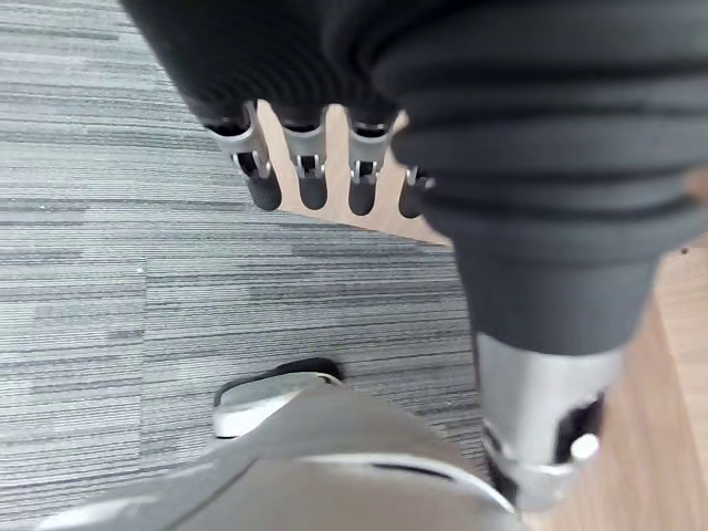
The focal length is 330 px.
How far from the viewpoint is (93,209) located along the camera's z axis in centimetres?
54.5

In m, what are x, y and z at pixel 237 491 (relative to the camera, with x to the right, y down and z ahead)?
(-0.027, 0.047, 0.072)

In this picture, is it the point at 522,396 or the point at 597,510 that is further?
the point at 597,510

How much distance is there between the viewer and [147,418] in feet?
1.579

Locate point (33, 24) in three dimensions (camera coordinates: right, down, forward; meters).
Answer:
(-0.604, -0.456, 0.596)

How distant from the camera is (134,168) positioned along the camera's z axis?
1.880ft

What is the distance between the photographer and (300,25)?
1.91 inches

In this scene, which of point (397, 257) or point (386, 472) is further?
point (397, 257)

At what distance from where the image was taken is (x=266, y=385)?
51.3cm

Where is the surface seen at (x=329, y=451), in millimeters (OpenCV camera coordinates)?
(-11, 58, 108)

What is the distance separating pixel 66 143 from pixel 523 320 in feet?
2.516

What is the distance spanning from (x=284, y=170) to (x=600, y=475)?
2.309ft

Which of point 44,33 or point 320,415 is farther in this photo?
point 44,33

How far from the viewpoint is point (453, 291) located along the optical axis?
0.650m

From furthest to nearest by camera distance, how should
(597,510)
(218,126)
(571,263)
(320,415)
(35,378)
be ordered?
(597,510), (35,378), (320,415), (218,126), (571,263)

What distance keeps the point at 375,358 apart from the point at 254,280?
24.7 centimetres

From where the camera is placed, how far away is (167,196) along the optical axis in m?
0.573

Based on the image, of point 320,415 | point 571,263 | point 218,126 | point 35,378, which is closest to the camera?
point 571,263

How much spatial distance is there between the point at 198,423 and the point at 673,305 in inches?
33.74

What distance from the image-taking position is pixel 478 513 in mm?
91

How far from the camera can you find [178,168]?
588 mm

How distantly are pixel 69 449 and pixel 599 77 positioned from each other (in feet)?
2.120

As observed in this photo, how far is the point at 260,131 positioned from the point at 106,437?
54.8 centimetres
